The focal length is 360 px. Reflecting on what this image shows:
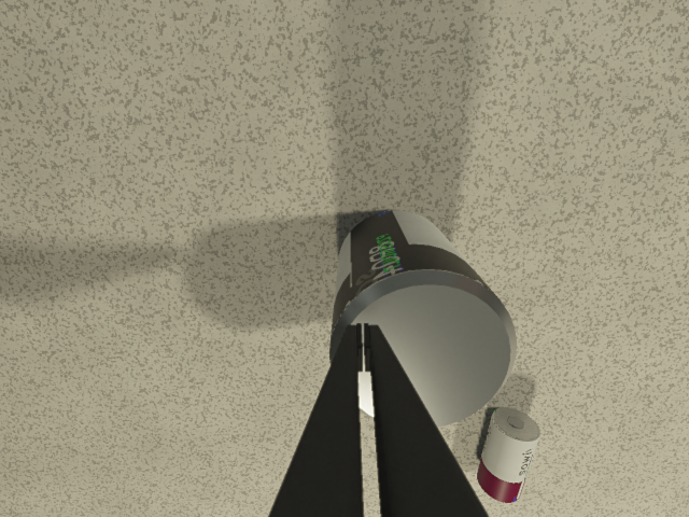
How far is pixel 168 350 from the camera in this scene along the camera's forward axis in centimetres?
27.0

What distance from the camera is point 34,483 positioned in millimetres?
320

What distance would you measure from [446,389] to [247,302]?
0.517 ft

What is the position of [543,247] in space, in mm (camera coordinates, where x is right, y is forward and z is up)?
(131, 238, 7)

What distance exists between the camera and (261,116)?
0.701 ft

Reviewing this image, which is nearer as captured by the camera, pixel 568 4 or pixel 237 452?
pixel 568 4

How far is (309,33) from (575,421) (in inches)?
13.21

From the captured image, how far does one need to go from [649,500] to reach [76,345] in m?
0.490

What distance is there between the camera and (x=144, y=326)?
26.4cm

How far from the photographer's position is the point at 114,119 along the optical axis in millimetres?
215

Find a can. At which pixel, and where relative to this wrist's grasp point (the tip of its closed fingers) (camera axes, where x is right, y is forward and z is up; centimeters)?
(424, 313), offset (2.3, 0.9, 0.6)

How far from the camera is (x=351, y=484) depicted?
58mm

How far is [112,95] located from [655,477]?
0.496 meters

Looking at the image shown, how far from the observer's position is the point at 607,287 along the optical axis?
24.6 centimetres

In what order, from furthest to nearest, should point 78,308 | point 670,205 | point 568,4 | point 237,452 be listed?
point 237,452, point 78,308, point 670,205, point 568,4

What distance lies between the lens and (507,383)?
0.902 ft

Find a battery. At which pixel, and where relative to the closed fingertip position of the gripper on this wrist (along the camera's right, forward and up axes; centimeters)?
(507, 453), offset (11.1, 13.5, -11.4)

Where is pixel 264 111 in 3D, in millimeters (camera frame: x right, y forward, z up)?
(-47, 213, 87)

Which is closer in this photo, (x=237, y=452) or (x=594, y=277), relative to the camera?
(x=594, y=277)
